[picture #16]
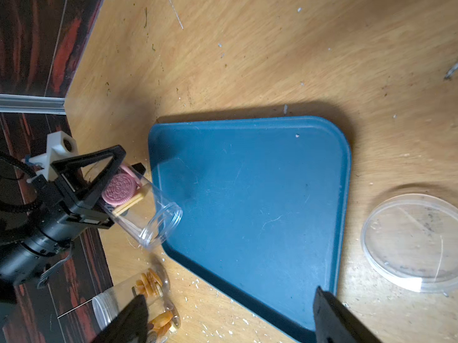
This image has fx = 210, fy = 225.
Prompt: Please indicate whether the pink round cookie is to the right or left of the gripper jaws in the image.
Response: left

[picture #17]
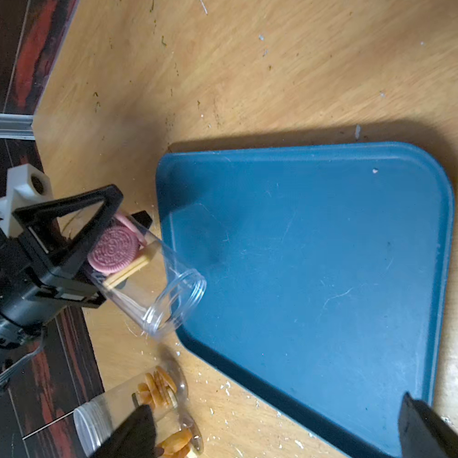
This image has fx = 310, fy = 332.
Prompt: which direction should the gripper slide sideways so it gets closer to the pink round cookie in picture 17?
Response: left

